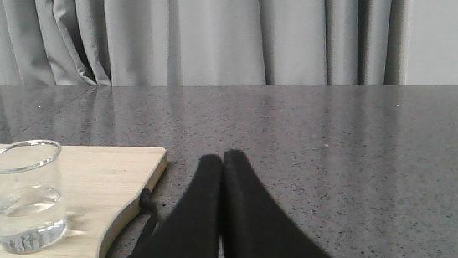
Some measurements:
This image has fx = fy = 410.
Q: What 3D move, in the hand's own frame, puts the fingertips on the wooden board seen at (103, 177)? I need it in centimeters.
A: 10.8 cm to the left, 15.0 cm down, 22.0 cm forward.
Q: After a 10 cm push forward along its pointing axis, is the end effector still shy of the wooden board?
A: Yes.
